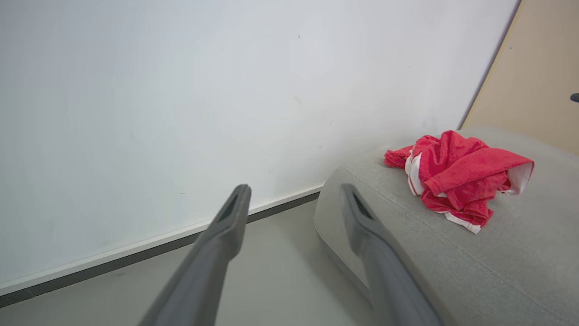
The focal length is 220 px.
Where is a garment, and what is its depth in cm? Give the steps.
Position in the image: (459, 170)
Edge pixels: (434, 210), (472, 137)
Apparent size = sqrt((472 - 434)^2 + (210 - 137)^2) = 82 px
True size: about 15.9 cm
Distance from the camera = focal length * true size / apparent size = 220 * 15.9 / 82 = 42.7 cm
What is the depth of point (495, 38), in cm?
116.6
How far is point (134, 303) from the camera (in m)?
0.534
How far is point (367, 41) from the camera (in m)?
0.697
